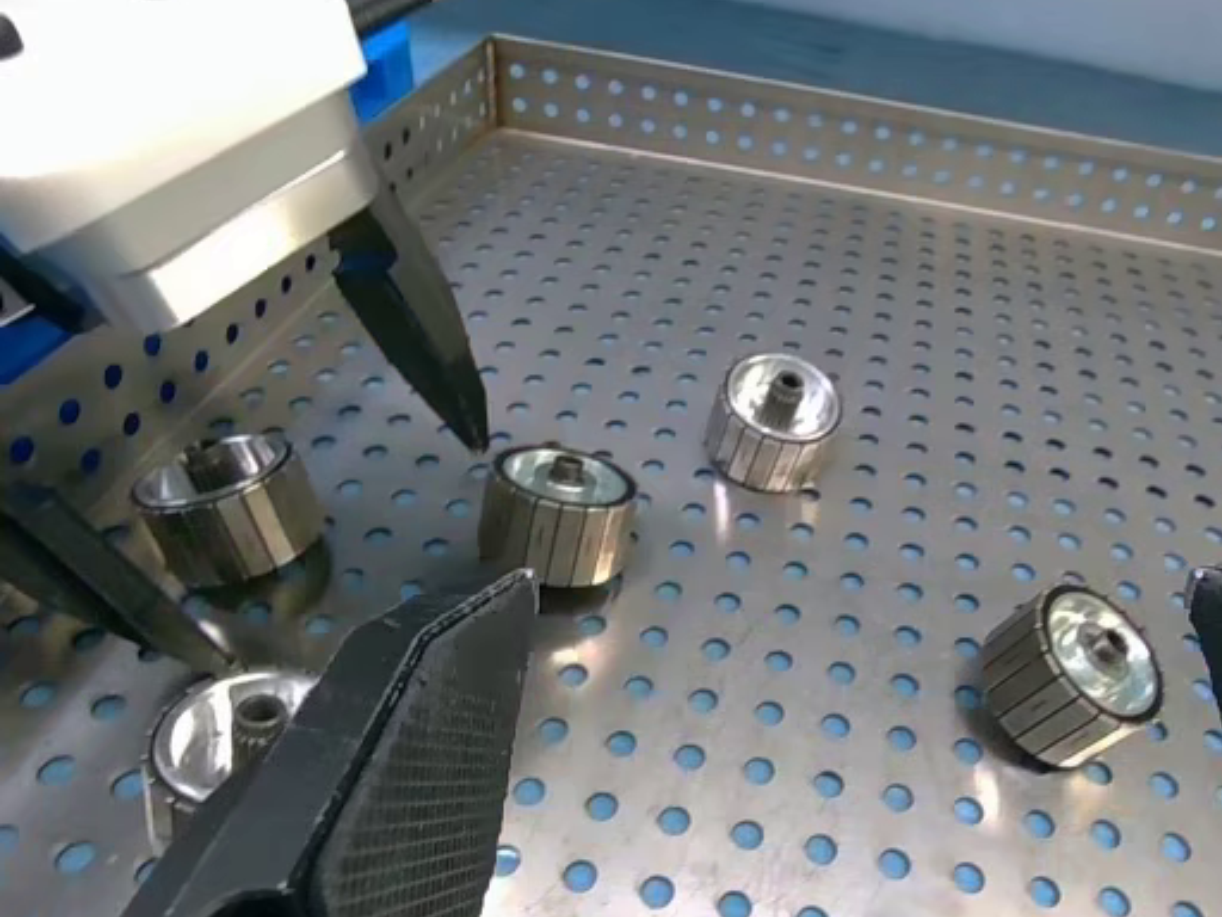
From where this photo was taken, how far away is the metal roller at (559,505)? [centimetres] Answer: 21.4 centimetres
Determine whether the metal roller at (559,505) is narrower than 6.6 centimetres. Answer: yes
